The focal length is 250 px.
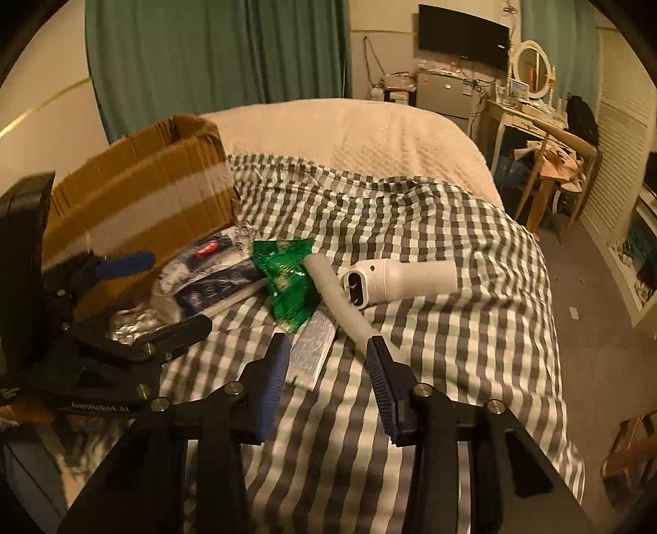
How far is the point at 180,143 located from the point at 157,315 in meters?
0.170

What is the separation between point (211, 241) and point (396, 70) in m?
2.148

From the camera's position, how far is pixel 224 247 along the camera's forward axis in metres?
0.233

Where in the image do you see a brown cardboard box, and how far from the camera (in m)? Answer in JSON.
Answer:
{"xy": [139, 197], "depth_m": 0.173}

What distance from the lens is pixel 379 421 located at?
14.8cm

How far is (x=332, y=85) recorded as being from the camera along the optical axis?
5.849 feet

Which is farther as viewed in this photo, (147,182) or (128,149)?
(128,149)

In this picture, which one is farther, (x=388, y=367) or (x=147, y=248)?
(x=147, y=248)

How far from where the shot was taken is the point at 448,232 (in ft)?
0.839

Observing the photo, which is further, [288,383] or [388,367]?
[288,383]

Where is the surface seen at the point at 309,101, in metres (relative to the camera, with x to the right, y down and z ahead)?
(-0.048, -0.440, 0.531)

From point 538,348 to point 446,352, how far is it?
0.323 feet

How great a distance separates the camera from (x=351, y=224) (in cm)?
29.5

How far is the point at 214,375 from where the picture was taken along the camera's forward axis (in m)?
0.191

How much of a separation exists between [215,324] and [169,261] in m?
0.086

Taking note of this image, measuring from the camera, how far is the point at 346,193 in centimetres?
34.0

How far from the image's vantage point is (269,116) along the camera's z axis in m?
0.477

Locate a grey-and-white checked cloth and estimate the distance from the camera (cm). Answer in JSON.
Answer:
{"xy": [431, 329], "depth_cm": 19.9}

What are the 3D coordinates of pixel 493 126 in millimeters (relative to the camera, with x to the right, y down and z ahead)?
(1227, -1101, 1336)
